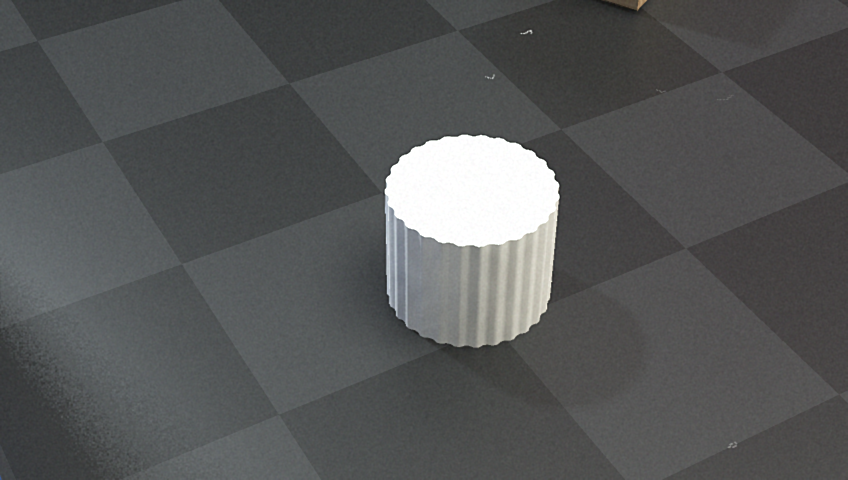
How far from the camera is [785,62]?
35.5cm

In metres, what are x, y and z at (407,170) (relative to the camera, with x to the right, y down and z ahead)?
(-0.003, -0.014, 0.279)

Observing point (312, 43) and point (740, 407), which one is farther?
point (312, 43)

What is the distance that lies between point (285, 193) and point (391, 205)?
5.1cm

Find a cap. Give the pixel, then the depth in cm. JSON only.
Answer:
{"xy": [470, 239], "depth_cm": 26.4}

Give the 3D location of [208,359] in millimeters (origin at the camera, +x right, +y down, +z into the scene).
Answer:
(-42, 23, 278)

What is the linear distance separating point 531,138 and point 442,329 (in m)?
0.07

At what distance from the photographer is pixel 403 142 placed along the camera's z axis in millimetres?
330

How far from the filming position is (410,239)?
268mm

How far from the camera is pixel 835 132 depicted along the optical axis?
33.4 centimetres

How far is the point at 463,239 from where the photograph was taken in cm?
26.4

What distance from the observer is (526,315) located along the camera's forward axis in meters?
0.28

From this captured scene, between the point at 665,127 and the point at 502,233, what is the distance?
0.280 ft

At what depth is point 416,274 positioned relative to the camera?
274 millimetres

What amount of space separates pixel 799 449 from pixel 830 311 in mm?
39

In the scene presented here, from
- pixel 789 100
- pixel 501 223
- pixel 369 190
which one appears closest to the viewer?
pixel 501 223

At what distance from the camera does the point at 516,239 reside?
264 millimetres
